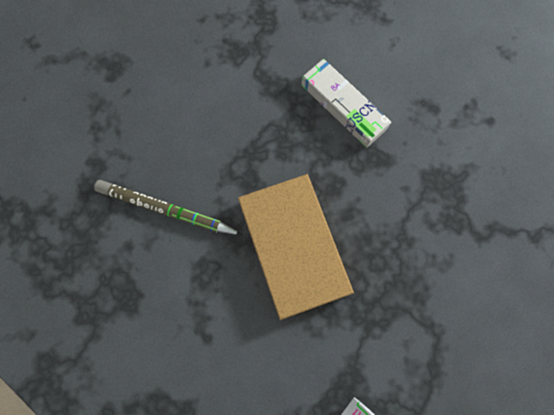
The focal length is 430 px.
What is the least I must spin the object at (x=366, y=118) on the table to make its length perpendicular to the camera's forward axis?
Approximately 47°

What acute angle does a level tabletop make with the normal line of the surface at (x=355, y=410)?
Approximately 30°

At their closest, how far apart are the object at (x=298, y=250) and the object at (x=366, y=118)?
Approximately 53 millimetres

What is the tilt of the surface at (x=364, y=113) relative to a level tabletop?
Approximately 0°

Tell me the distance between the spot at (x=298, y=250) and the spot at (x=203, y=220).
Approximately 73 millimetres

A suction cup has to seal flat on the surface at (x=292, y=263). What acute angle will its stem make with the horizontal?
Approximately 90°

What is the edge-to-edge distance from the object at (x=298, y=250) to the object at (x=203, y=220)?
Approximately 5 millimetres

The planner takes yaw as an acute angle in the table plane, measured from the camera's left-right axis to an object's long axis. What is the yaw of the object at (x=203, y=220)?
Approximately 19°

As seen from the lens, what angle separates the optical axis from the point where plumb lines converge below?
Approximately 13°

